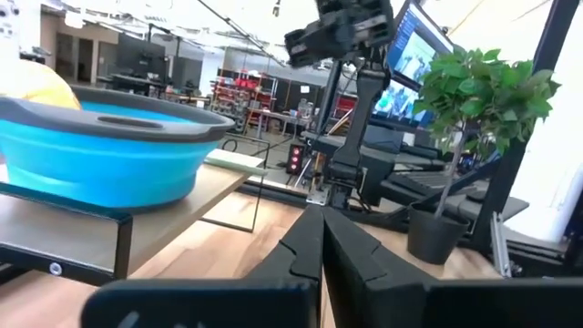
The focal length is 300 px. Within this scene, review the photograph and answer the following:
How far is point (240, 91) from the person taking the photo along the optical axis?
3.967m

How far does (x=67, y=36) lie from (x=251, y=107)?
2550 mm

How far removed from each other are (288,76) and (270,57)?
415 mm

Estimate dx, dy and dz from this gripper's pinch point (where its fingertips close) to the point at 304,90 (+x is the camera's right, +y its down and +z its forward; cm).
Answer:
(13.0, -102.4, 378.0)

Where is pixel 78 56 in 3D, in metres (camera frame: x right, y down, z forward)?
(-2.860, -1.461, 3.871)

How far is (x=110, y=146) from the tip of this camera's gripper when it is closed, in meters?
0.179

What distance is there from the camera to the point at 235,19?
393.0cm

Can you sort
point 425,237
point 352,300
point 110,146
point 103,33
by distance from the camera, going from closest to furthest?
1. point 352,300
2. point 110,146
3. point 425,237
4. point 103,33

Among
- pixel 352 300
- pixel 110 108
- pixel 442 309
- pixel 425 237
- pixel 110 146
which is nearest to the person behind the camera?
pixel 442 309

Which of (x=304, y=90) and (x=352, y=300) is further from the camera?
(x=304, y=90)

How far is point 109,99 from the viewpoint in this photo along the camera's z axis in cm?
40.1

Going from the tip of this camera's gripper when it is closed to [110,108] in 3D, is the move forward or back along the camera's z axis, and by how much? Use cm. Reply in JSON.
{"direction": "forward", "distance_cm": 29.0}

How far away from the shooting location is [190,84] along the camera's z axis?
4.064 meters

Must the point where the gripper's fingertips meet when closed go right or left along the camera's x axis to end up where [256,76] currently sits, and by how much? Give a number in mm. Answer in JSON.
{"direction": "left", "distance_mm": 513}

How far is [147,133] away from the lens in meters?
0.220

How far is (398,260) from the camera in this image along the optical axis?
0.067m

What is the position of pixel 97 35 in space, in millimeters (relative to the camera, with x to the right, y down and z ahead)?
(-2578, -1721, 3831)

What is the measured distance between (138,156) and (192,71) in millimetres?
4222

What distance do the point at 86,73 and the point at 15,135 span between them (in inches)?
185.34

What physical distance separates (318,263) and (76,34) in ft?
16.466

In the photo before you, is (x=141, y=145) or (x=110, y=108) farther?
(x=110, y=108)

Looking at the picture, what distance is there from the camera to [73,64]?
388.5 cm

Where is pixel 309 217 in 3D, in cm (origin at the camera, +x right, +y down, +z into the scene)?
(0.5, 1.6, 9.5)

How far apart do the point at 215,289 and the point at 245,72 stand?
4290 millimetres

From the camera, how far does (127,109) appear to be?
0.408 metres

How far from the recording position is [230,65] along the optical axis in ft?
13.438

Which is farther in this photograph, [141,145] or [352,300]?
[141,145]
